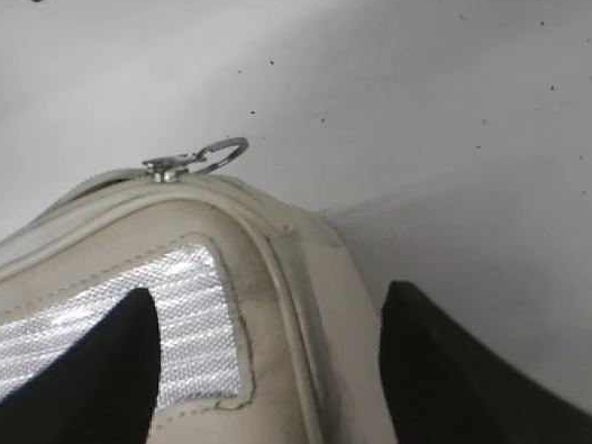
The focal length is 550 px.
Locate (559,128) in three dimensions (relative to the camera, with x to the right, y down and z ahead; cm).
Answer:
(10.9, -3.9, 23.4)

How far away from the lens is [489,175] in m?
0.24

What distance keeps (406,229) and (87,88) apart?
0.19 meters

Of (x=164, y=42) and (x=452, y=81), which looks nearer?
(x=452, y=81)

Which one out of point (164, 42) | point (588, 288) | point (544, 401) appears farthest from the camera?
point (164, 42)

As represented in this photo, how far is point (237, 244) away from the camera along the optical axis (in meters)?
0.14

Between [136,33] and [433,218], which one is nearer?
[433,218]

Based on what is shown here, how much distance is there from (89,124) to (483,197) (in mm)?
210

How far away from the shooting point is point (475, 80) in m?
0.24

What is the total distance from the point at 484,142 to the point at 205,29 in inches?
5.94

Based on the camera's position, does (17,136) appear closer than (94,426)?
No

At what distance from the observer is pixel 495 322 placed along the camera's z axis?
0.773 feet

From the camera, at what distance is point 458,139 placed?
0.24 meters

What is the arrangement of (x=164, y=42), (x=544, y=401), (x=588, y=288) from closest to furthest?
(x=544, y=401) < (x=588, y=288) < (x=164, y=42)

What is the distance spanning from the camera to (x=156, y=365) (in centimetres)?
11.7

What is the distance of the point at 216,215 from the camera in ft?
0.45

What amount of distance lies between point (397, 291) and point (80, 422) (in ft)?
0.21

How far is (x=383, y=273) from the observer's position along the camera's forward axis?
9.86 inches

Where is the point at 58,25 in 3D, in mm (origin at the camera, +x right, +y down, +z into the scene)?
(-136, -113, 314)

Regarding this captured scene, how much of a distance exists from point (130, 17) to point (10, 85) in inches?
3.43

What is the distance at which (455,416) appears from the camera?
0.267 feet

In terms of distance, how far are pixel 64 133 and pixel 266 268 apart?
0.22m

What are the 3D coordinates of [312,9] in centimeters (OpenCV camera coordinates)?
(0.8, -10.3, 26.9)
